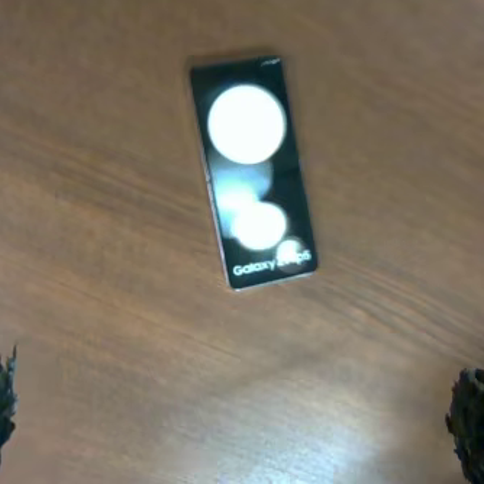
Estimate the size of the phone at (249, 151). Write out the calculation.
Actual span ≈ 16.5 cm
Edges: (233, 61), (273, 282)
Span in pixels = √((273 - 233)² + (282 - 61)²) = 225 px
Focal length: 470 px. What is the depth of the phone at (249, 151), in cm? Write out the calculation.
Distance = focal length × actual span / span in pixels = 470 × 16.5 / 225 = 34.5 cm
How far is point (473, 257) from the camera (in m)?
0.386
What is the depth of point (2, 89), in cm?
31.7
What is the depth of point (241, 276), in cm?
35.1
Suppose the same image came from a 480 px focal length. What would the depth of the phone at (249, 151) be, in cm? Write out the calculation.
Distance = focal length × actual span / span in pixels = 480 × 16.5 / 225 = 35.2 cm
